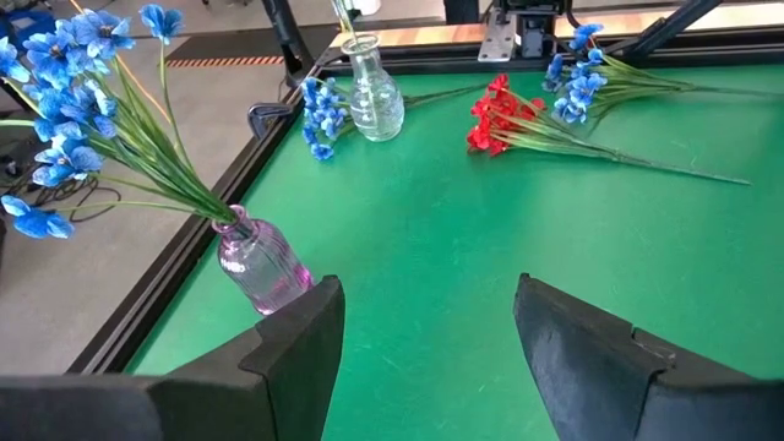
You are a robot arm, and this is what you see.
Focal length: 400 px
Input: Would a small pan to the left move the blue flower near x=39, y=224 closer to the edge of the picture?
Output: no
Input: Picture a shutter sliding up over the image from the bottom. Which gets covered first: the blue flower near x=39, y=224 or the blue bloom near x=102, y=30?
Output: the blue flower
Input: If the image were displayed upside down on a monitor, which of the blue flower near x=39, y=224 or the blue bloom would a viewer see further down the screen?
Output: the blue bloom
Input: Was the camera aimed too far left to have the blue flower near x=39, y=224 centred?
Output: no
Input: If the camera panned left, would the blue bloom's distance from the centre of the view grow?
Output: no
